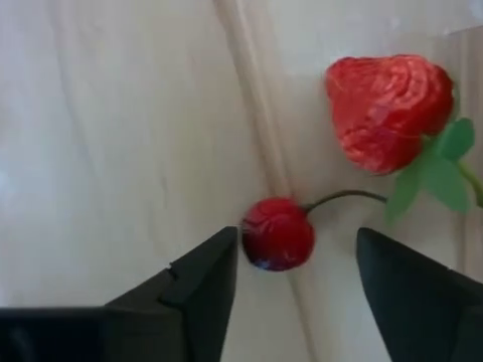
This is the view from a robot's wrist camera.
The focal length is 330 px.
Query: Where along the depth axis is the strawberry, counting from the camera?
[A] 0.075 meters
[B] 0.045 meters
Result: [A]
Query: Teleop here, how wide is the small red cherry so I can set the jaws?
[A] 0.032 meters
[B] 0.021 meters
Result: [B]
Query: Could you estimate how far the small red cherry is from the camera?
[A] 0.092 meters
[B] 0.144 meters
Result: [A]
